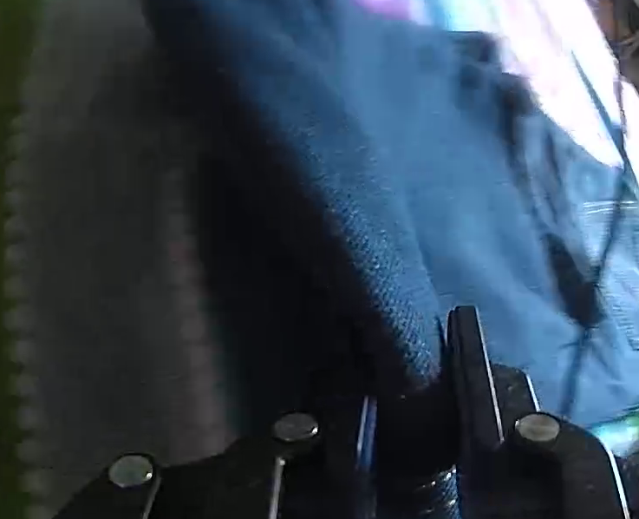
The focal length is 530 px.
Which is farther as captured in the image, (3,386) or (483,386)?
(3,386)

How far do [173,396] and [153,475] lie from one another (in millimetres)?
91

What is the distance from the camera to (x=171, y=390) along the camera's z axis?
16.4cm

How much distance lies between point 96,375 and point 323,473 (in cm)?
9.9

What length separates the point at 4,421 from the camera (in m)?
0.128

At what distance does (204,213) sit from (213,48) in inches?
2.39

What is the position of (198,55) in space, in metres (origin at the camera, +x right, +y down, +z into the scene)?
(-0.039, -0.062, 0.155)

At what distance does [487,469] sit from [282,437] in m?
0.033

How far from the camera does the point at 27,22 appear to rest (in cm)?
16.8

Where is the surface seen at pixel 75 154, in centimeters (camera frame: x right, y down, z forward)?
(-8.5, -3.3, 17.0)

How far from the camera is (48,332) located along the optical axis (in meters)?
0.146

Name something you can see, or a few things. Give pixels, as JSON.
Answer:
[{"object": "black cable", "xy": [620, 140]}]

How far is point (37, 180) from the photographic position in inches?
6.20

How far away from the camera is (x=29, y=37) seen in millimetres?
168

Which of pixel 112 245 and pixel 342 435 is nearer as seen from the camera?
pixel 342 435

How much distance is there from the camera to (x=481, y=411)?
0.282 feet

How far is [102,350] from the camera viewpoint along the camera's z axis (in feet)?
0.510

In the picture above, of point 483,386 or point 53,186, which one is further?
point 53,186
